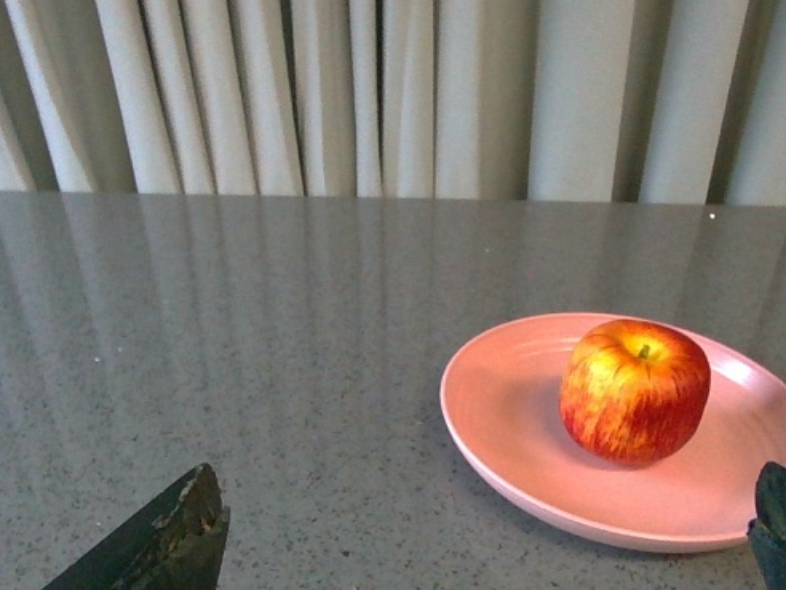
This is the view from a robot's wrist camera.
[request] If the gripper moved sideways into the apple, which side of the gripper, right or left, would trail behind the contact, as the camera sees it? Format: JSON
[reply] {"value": "left"}
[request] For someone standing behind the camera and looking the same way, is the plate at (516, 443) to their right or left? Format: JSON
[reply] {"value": "right"}
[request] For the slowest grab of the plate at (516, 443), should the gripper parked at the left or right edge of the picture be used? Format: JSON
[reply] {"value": "left"}
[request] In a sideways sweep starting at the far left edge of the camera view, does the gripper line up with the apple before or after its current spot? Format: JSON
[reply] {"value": "after"}
